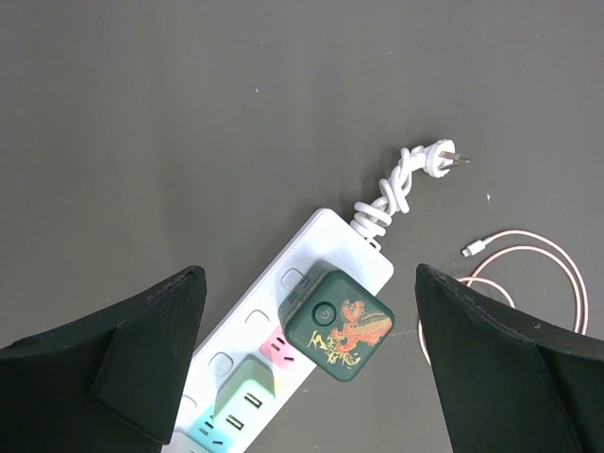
How far from the surface at [275, 362] is the surface at [394, 428], in millimetres? Digits only.
139
whats closer to the camera the surface at [460, 322] or the surface at [483, 266]
surface at [460, 322]
From where this photo was taken, how far away is the surface at [410, 321], in millimetres? Digits only.
329
Checking: how far is the surface at [275, 362] from my camera right now, in millimetres? Digits only.
281
Distance of the surface at [342, 110] from the lens, in millimetres? Digits only.
316
Estimate the distance that separates the surface at [342, 110] and the surface at [410, 321]. Give it in millimetres. Digits only.
195
Tell me the distance from the camera to the surface at [386, 65]. Give it in millimetres. Digits only.
321
Estimate how far from the lens the surface at [394, 428] is. Give it in millimetres. Digits only.
330
